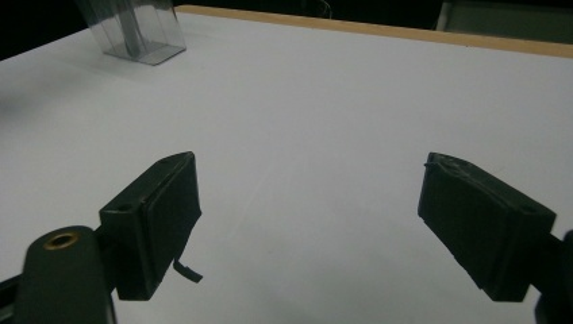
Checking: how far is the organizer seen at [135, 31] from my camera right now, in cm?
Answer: 34.8 cm.
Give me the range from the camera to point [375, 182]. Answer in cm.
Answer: 19.9 cm.
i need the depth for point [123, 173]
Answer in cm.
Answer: 23.0 cm.
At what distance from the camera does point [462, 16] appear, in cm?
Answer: 136.3 cm.
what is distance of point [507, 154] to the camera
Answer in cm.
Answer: 20.6 cm.
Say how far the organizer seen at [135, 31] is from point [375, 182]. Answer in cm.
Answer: 33.0 cm.
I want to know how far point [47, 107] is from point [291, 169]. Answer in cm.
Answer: 29.2 cm.
